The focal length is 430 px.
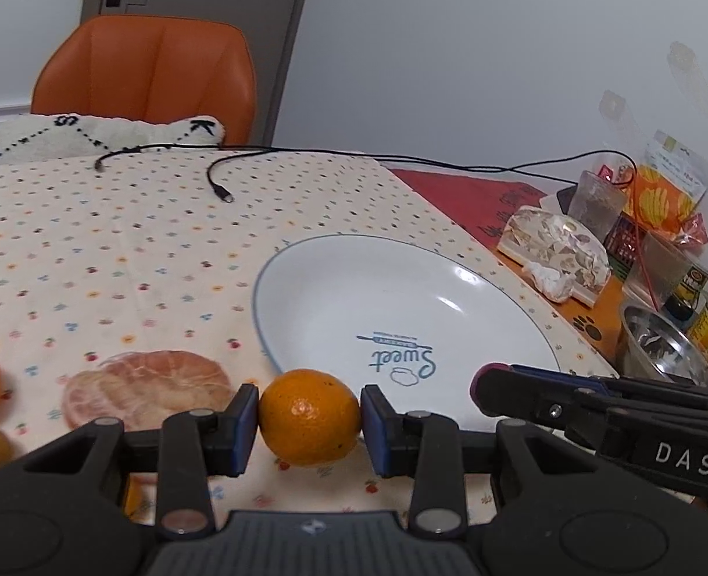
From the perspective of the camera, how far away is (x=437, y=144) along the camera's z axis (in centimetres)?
114.9

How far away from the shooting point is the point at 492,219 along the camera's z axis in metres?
0.606

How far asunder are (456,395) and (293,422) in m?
0.160

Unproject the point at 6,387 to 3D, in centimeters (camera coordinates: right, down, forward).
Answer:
(-18.4, 5.3, 17.1)

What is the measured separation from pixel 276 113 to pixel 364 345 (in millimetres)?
1762

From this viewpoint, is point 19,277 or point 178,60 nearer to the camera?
point 19,277

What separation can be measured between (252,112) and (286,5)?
111.4 centimetres

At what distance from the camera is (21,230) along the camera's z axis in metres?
0.278

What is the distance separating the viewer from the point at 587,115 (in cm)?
79.0

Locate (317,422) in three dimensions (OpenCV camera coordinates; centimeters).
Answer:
(-1.1, 4.4, 13.8)

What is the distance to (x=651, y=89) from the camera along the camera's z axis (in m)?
0.655

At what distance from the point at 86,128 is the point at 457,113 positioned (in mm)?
899

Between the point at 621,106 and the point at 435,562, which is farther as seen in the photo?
the point at 621,106

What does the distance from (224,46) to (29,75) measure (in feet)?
3.265

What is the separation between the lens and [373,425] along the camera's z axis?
0.123 meters

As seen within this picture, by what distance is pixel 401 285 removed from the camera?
0.337 meters

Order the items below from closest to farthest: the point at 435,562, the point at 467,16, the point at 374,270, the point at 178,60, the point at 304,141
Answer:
the point at 435,562
the point at 374,270
the point at 178,60
the point at 467,16
the point at 304,141

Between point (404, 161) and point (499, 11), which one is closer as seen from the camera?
point (404, 161)

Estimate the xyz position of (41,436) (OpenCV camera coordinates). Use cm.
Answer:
(-15.0, 7.3, 16.0)

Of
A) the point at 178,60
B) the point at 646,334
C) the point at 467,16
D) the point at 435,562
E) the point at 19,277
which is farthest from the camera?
the point at 467,16

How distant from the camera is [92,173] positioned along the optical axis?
1.278ft

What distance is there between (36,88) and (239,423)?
0.900 m

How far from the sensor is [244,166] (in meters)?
0.499
